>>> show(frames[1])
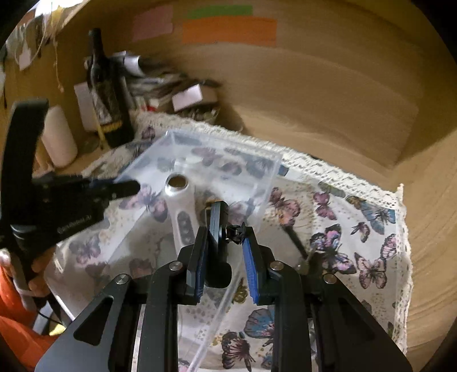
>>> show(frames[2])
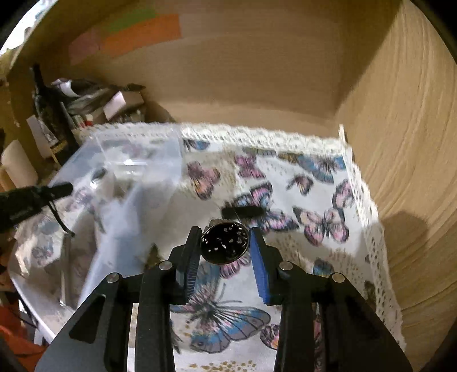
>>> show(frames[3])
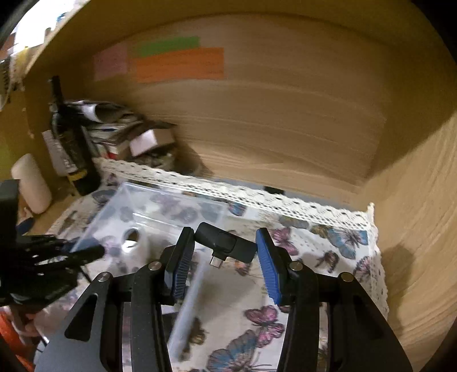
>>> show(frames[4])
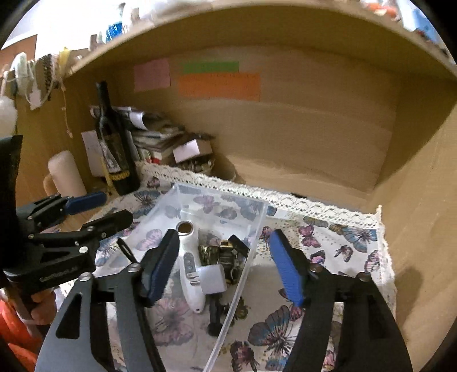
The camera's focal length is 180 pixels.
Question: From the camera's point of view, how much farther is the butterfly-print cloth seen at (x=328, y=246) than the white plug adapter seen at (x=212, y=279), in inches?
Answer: 2.9

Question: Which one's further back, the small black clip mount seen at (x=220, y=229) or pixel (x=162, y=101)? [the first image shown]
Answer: pixel (x=162, y=101)

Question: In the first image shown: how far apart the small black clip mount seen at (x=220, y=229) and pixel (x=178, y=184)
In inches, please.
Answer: 4.8

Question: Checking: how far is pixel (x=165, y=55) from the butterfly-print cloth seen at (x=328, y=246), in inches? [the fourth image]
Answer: 22.3

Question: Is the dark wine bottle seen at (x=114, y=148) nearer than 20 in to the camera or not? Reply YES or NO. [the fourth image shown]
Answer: YES

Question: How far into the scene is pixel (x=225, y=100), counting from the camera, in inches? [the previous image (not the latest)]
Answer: 11.7

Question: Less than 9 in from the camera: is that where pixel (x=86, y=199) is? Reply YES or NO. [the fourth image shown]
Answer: YES

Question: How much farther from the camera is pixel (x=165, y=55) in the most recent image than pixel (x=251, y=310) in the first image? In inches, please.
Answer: 7.5

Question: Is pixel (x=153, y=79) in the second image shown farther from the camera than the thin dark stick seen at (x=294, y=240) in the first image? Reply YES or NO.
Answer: YES

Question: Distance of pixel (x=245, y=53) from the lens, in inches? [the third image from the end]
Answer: 10.0

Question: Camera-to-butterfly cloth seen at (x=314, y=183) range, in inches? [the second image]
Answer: 9.0

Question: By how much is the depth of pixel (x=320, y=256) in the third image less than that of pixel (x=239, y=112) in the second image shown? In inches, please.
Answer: 4.6

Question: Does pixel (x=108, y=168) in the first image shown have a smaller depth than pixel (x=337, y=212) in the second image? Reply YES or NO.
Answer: NO

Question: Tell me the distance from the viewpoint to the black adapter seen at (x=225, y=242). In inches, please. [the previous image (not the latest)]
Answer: 4.6

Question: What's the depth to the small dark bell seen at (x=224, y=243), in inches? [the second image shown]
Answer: 4.5

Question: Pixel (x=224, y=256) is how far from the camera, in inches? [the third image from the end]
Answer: 4.5

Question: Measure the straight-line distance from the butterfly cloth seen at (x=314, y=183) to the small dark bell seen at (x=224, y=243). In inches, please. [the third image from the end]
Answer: 7.0

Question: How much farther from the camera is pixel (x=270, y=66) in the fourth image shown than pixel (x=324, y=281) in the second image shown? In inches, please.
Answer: 8.7

